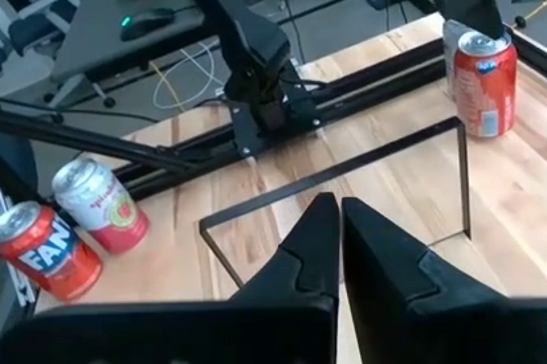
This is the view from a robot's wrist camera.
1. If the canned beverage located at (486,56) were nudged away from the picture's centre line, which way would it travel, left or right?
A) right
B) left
A) right
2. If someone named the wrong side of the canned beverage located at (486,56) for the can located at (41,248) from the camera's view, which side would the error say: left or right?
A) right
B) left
A) right
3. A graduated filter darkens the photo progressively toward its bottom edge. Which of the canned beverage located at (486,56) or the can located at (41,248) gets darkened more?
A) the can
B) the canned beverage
A) the can
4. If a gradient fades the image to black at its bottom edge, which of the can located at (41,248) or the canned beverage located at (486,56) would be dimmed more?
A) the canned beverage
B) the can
B) the can
